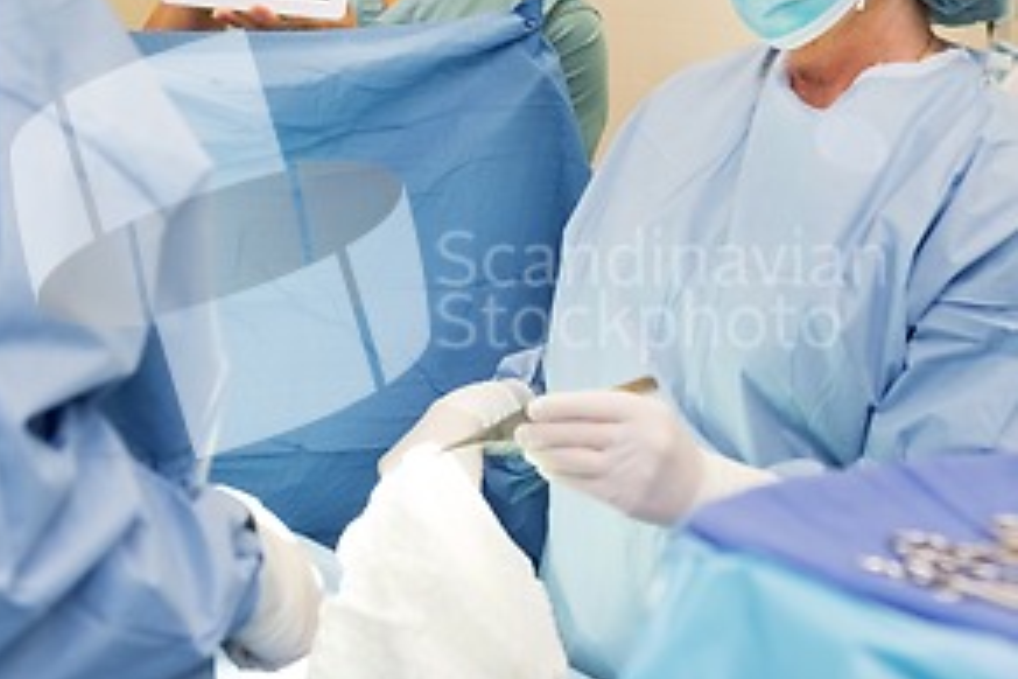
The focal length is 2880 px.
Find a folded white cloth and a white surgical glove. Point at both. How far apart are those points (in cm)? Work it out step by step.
Folded white cloth: at (439, 624), depth ≈ 208.5 cm
White surgical glove: at (627, 453), depth ≈ 202.5 cm
Difference in the image plane ≈ 18.5 cm
Depth difference = 208.5 − 202.5 = 6.0 cm
Total distance = √(difference in the image plane² + depth difference²) = √(18.5² + 6.0²) = 19.4 cm
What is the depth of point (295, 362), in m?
2.764
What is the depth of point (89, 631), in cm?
169.7
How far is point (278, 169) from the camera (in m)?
2.774
